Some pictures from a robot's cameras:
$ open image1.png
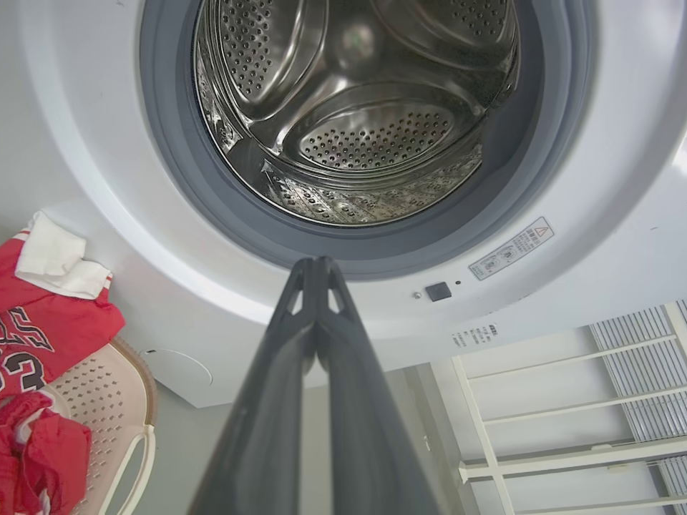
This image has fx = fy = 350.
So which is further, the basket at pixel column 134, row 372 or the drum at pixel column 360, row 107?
drum
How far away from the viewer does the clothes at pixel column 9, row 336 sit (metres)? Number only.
0.350
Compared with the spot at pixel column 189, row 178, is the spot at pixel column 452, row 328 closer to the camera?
Nope
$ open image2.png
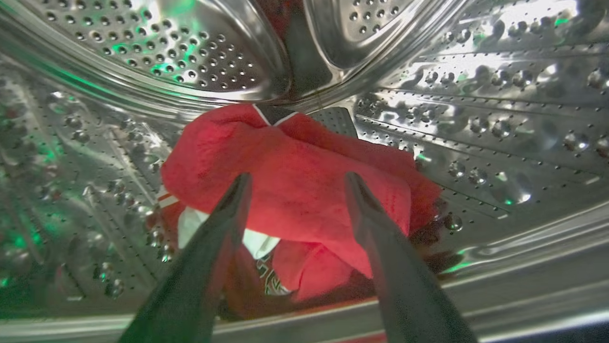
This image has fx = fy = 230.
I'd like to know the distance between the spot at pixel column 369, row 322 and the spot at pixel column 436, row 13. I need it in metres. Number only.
0.343
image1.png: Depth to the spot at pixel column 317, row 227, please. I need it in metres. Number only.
0.426
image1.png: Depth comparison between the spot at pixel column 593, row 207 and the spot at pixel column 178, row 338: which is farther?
spot at pixel column 178, row 338
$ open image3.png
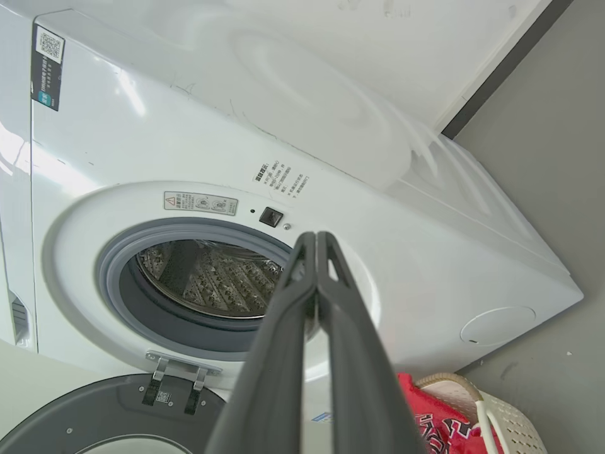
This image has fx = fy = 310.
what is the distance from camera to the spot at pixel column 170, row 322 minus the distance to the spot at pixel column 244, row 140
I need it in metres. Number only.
0.295
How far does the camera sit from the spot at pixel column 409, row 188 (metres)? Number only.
0.372
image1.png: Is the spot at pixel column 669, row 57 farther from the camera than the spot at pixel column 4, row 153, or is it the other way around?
spot at pixel column 4, row 153
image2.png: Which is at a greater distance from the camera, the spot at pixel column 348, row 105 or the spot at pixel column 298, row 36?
spot at pixel column 348, row 105
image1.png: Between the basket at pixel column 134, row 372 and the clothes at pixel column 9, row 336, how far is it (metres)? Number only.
0.136
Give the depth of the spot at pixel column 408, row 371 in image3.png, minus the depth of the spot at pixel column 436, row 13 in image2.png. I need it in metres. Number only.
0.288
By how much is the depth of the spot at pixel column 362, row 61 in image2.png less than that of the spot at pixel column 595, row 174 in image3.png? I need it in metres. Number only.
0.163
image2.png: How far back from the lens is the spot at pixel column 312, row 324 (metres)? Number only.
0.125
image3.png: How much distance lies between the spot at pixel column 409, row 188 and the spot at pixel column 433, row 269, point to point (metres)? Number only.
0.111
